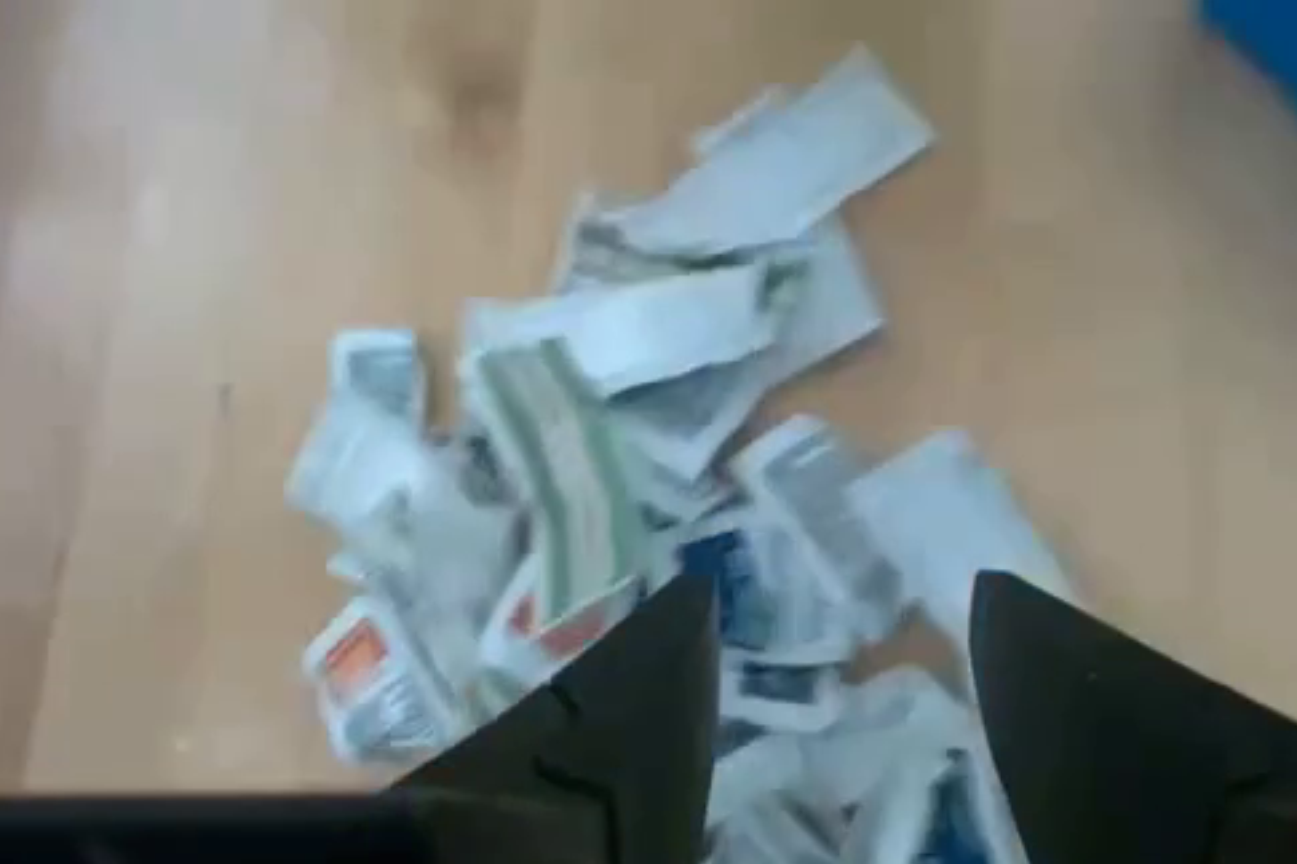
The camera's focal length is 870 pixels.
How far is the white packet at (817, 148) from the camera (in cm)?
25.0
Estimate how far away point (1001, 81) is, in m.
0.243
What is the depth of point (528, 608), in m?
0.217
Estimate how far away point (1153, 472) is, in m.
0.220
